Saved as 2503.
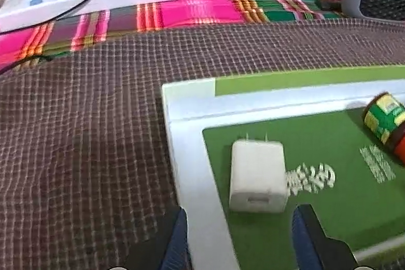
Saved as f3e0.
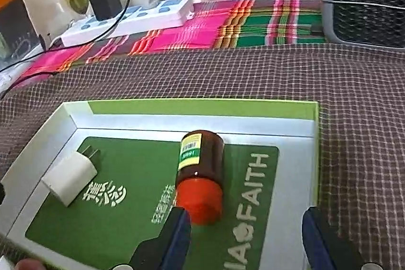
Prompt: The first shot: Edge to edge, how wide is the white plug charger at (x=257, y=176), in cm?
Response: My estimate is 3.3 cm.

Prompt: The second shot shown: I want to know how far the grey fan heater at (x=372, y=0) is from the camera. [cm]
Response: Estimated at 25.7 cm.

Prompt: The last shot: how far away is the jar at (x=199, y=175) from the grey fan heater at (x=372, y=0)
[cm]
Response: About 24.6 cm, straight-line.

